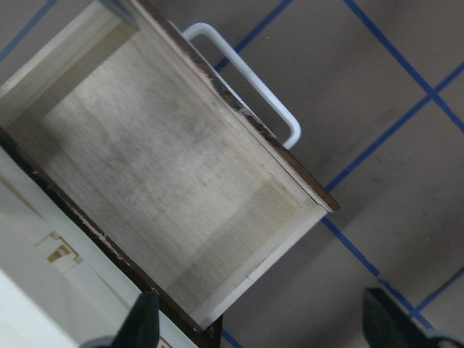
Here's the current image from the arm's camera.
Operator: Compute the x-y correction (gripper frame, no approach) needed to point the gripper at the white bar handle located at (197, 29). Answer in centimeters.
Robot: Left: 5.1 centimeters, up: 18.7 centimeters.
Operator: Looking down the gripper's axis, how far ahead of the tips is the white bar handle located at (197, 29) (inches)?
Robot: 8.1 inches.
